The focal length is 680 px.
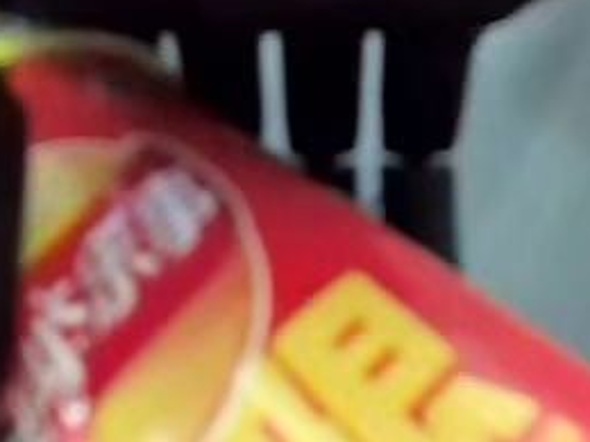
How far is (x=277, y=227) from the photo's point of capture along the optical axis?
0.074 meters

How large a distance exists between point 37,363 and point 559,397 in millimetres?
55

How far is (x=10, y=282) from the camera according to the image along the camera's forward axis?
7.4 cm

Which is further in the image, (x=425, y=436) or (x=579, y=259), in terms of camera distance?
(x=579, y=259)

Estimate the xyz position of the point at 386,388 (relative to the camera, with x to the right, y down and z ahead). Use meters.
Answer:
(0.009, 0.016, 0.065)

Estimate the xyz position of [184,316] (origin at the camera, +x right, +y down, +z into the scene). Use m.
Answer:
(-0.011, 0.010, 0.072)

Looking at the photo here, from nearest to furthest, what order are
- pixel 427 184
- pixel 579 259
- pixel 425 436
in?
pixel 425 436
pixel 427 184
pixel 579 259

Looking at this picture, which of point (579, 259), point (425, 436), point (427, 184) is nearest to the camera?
point (425, 436)

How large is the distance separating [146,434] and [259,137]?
5.7 cm

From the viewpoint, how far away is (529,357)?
6.6cm

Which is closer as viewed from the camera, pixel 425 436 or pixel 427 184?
pixel 425 436

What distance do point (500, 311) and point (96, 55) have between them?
0.063 meters

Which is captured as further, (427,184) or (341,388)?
(427,184)

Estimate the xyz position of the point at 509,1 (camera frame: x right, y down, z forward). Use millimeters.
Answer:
(21, -22, 66)

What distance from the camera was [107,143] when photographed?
0.276ft

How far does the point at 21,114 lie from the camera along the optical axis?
0.224ft

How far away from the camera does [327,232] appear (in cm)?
7.4

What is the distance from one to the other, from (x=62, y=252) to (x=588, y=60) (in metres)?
0.227

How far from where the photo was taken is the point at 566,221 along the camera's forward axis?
0.776 ft

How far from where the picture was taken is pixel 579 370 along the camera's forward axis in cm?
6.7

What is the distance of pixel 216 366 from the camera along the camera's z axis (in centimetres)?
7.0

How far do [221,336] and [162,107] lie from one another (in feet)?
0.109
